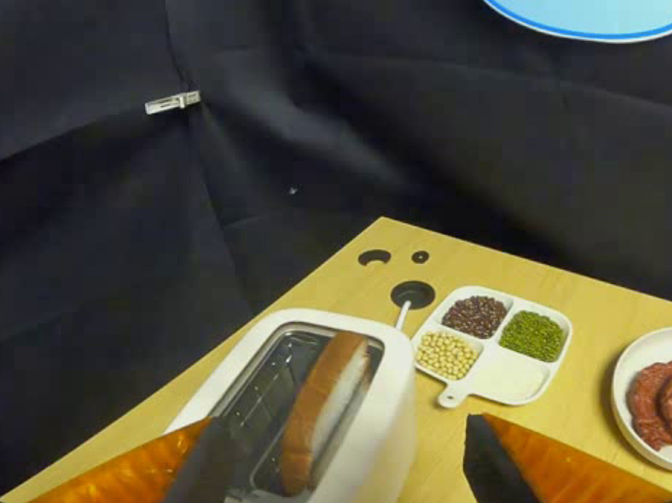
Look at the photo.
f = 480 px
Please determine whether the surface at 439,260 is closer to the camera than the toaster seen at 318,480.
No
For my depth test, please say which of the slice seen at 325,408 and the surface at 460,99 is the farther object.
The surface at 460,99
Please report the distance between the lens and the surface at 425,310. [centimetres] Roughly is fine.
55 centimetres
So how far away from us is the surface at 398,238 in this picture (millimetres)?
702 millimetres
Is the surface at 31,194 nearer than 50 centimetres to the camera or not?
No
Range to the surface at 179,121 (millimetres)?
832 millimetres
